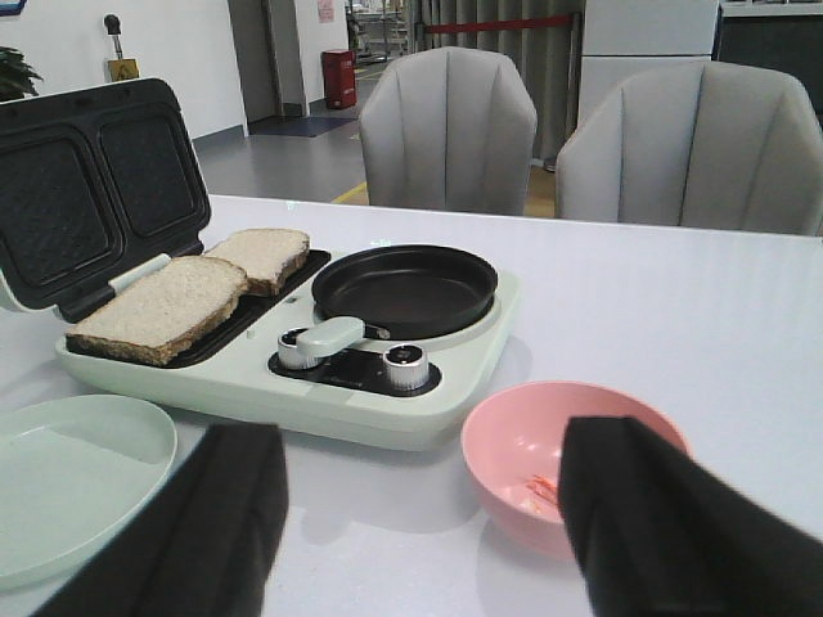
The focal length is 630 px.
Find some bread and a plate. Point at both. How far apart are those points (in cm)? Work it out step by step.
Bread: pixel (175, 305), depth ≈ 53.6 cm
Plate: pixel (84, 459), depth ≈ 47.0 cm
Difference across the image ≈ 12.0 cm
Depth difference = 53.6 - 47.0 = 6.6 cm
Total distance = sqrt(difference across the image^2 + depth difference^2) = sqrt(12.0^2 + 6.6^2) = 13.7 cm
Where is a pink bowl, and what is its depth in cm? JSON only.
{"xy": [512, 431], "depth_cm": 42.1}
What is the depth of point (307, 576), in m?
0.372
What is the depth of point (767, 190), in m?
1.151
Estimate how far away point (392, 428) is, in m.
0.417
